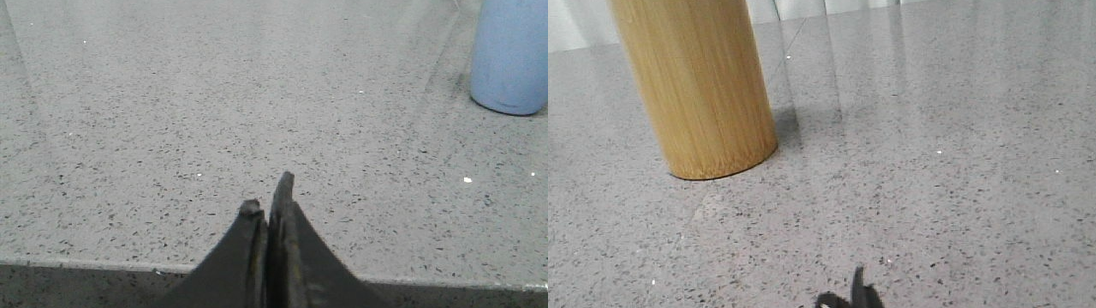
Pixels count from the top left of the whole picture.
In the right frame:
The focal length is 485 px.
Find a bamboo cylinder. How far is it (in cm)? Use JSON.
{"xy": [699, 70], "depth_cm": 28.8}
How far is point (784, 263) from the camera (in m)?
0.24
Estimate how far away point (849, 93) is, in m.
0.43
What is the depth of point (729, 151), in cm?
31.7
